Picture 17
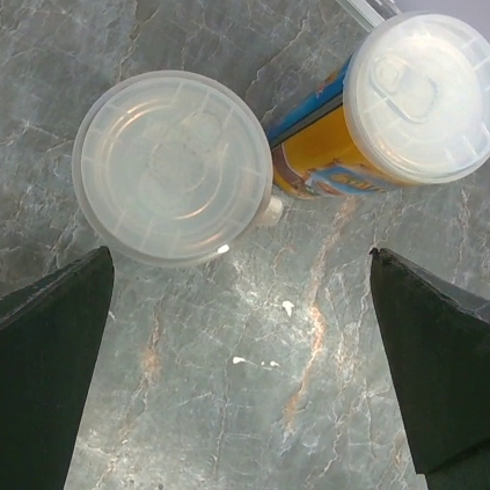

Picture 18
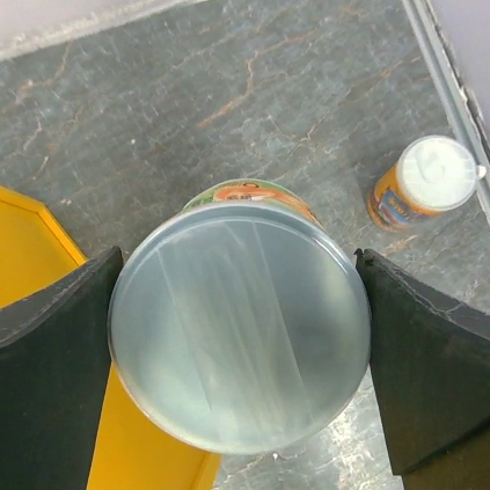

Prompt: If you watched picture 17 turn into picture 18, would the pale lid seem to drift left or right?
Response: right

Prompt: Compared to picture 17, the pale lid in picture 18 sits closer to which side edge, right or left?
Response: right

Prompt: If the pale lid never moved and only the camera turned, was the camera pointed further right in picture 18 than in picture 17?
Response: no

